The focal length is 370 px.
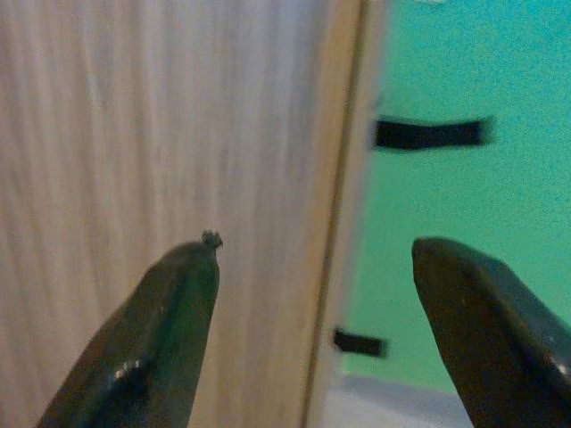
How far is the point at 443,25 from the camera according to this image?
204 millimetres

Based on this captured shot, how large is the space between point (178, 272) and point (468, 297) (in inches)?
2.32

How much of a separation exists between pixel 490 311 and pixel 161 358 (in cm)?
5.9

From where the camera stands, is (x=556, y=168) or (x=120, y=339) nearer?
(x=120, y=339)

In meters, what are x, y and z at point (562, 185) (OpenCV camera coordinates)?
(0.173, -0.019, 0.223)

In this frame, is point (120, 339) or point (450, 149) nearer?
point (120, 339)

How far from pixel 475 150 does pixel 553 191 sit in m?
0.057

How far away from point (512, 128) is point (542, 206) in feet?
0.181

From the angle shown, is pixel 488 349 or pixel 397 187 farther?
pixel 397 187

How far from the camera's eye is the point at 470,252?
0.261ft

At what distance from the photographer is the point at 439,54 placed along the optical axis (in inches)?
8.23

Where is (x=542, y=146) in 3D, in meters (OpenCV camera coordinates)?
(0.156, -0.042, 0.217)

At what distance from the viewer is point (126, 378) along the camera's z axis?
5.8cm

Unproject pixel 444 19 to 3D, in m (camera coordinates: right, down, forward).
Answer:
(0.090, -0.112, 0.203)

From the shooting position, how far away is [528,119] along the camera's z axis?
214mm

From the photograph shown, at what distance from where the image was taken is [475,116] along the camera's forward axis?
217mm

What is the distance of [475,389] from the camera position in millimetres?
72

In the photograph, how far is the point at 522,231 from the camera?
23.6 centimetres

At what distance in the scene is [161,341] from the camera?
0.203 feet

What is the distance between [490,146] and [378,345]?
162 millimetres

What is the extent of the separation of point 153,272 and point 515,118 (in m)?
0.227
